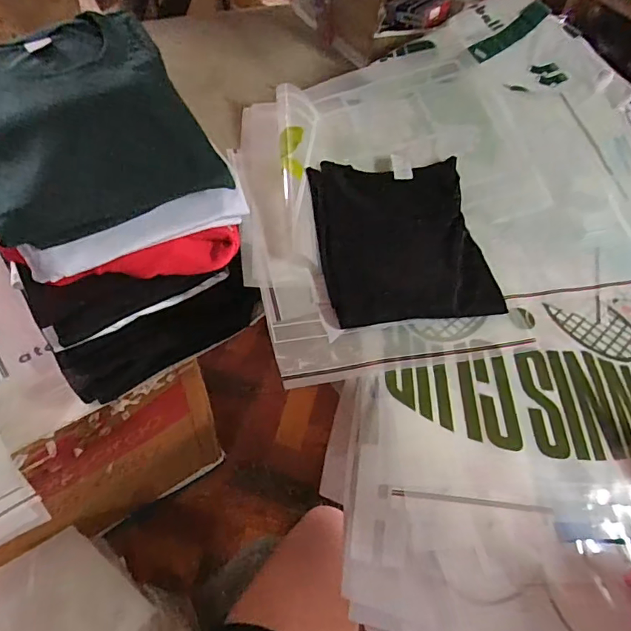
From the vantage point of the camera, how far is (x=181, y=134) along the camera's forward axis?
1.549 ft

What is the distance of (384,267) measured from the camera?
53.7cm

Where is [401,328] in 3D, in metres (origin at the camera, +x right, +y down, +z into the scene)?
(0.093, 0.014, 0.497)

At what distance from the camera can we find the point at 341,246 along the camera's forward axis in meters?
0.544

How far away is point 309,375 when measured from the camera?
44.5 centimetres

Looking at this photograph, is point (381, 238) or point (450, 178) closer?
point (381, 238)

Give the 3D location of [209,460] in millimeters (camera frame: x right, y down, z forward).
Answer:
(-242, 332, 1057)

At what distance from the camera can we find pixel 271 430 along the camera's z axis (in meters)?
1.195

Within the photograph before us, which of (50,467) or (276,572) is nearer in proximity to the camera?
(276,572)

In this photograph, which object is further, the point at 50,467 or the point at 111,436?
the point at 111,436

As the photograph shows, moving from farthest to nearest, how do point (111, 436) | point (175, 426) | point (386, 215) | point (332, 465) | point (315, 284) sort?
point (175, 426) > point (111, 436) > point (386, 215) > point (315, 284) > point (332, 465)

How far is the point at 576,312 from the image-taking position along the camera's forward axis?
1.779ft

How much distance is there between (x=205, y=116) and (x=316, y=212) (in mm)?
270

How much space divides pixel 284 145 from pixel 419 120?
20.6 cm

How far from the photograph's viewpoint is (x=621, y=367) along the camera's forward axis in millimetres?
495

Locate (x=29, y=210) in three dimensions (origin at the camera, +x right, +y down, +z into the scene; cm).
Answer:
(-24.2, -8.9, 39.1)

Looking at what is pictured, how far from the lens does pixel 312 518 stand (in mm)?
602

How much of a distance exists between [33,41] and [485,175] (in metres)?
0.558

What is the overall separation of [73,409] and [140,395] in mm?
145

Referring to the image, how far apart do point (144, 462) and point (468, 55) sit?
881 millimetres

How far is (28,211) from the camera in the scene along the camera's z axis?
391mm

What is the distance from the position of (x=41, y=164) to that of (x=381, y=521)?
1.403 ft

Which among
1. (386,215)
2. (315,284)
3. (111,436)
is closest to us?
(315,284)
